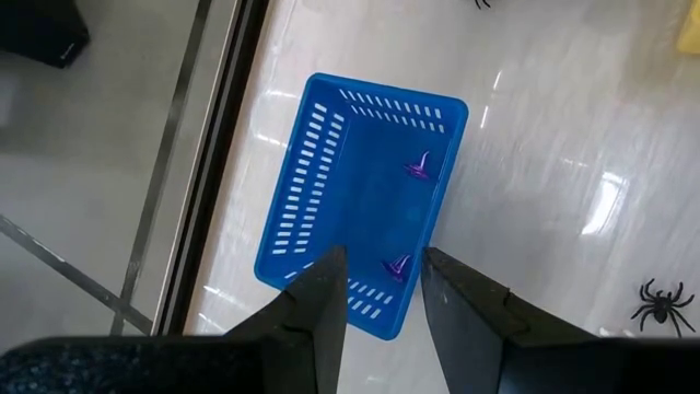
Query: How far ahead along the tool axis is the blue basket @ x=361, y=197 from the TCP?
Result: 17.5 cm
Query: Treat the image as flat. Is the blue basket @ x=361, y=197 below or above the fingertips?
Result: above
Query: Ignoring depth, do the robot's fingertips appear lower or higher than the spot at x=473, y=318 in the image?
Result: higher
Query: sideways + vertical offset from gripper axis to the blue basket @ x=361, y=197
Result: 0.4 cm to the left, 4.0 cm down
